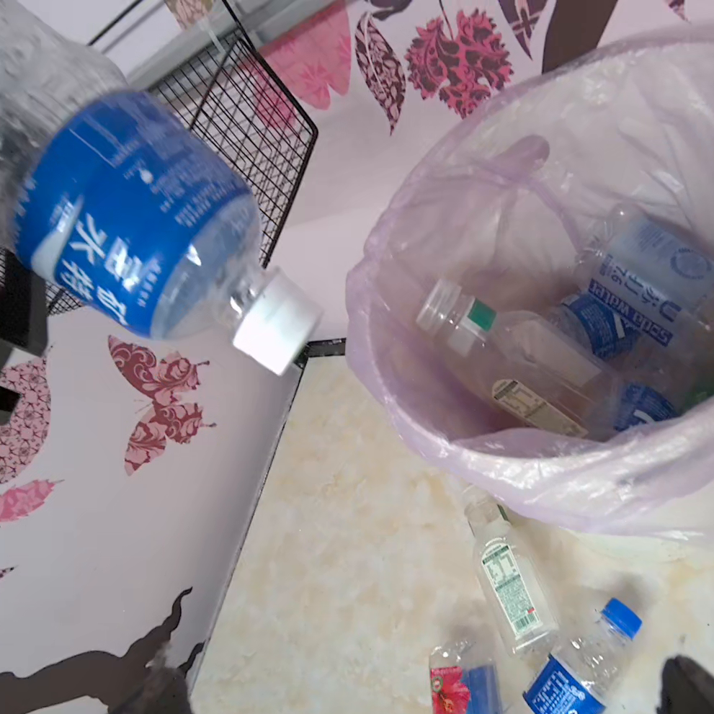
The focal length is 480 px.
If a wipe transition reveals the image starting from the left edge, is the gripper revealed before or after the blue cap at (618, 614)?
before
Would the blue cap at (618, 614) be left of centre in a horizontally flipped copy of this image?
yes
